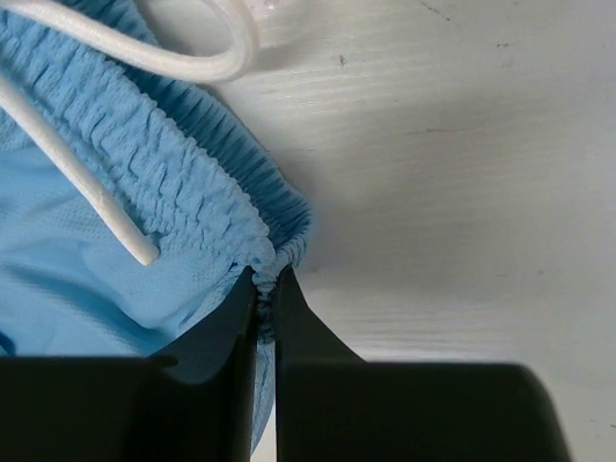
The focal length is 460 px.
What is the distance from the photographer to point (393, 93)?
127 mm

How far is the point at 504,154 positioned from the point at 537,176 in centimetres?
1.2

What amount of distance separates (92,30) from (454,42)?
97 mm

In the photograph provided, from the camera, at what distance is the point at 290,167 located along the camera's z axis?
14.9cm

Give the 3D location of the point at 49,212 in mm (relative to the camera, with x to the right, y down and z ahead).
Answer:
(-95, -7, 161)

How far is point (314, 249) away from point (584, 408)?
132 millimetres

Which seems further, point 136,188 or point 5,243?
point 5,243

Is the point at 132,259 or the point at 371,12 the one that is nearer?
the point at 371,12

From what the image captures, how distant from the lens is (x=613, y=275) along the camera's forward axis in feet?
0.489

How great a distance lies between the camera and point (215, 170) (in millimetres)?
139

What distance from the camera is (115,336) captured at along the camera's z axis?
0.198 m

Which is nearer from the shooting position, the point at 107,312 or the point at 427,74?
the point at 427,74

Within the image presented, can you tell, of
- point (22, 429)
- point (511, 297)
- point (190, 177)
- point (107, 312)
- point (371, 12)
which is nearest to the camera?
point (22, 429)

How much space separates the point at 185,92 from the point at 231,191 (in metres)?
0.033

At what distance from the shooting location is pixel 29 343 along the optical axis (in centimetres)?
22.5

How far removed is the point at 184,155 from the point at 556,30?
0.105 metres

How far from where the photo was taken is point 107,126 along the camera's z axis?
13.8 centimetres

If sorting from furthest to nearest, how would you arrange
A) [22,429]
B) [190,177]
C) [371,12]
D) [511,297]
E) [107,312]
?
1. [107,312]
2. [511,297]
3. [190,177]
4. [371,12]
5. [22,429]

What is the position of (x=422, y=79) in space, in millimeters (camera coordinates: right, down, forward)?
(31, -41, 123)

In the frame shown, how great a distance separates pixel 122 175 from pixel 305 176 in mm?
60

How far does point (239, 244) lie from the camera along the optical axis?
0.482 feet

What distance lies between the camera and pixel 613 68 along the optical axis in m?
0.112

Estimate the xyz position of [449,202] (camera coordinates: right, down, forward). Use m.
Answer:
(0.045, -0.009, 0.145)
